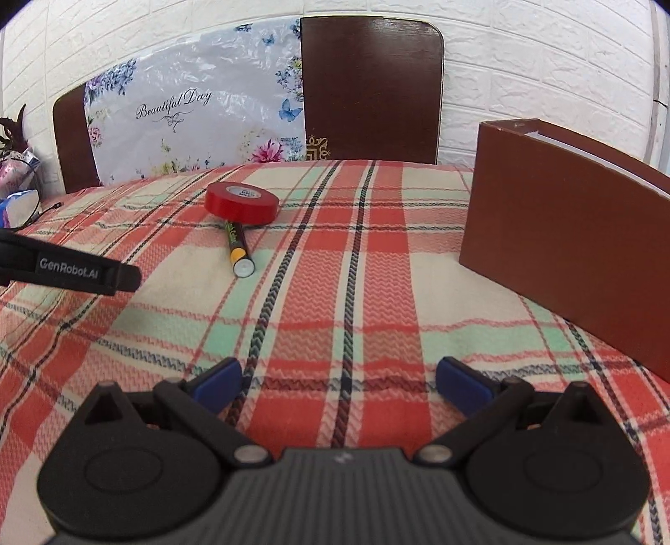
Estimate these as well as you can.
What depth does the camera see the spot at pixel (209, 376) at?
Answer:
About 102 millimeters.
Tell me the distance from the camera to the spot at pixel (284, 339).
Answer:
It's 166 millimeters away.
From the camera's point of view, is the spot at pixel (510, 108) more than 800 millimeters away? Return a boolean.
Answer:
False
closer one? the spot at pixel (419, 35) / the spot at pixel (526, 235)
Answer:
The spot at pixel (526, 235) is in front.
Can you tell how far the spot at pixel (521, 265) is from the camera?
Answer:
Its depth is about 181 millimeters.
How far is the spot at pixel (513, 328) from me, looking through this camera?
Answer:
It's roughly 166 millimeters from the lens.
